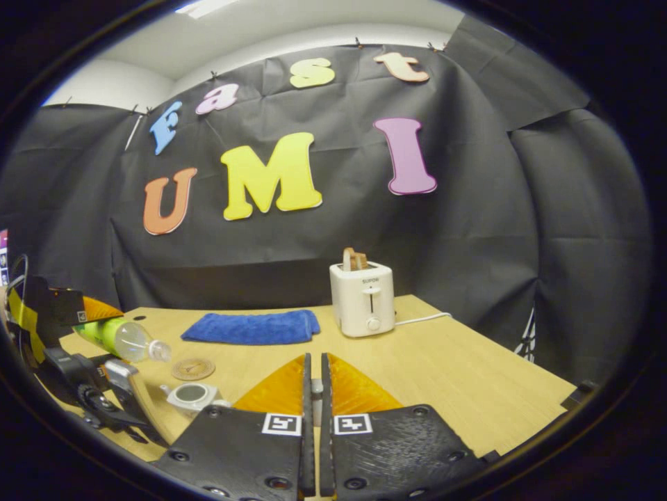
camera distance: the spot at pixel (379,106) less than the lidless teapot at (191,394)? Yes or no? no
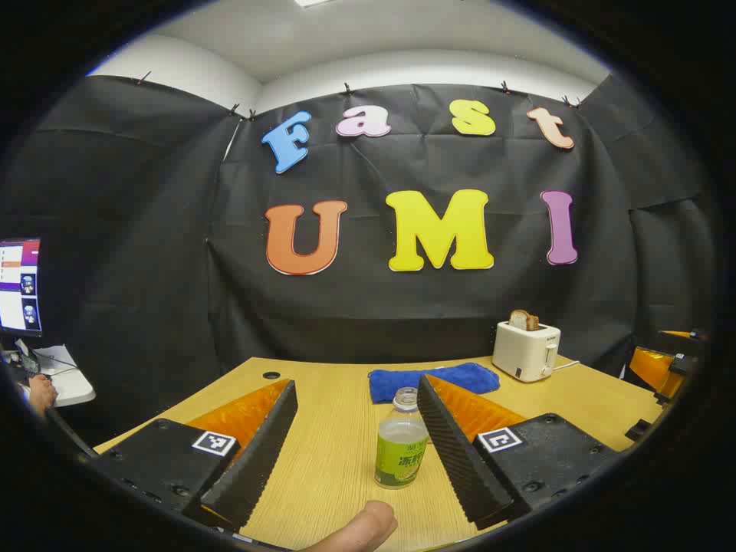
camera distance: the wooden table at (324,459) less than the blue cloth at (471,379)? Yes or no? yes
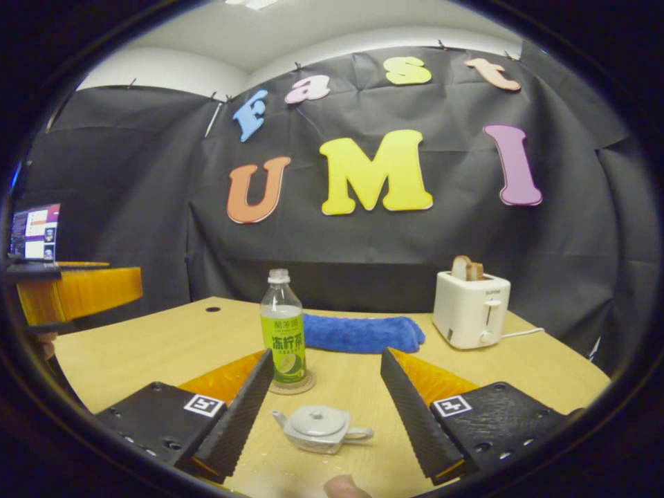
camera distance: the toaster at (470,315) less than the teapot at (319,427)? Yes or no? no
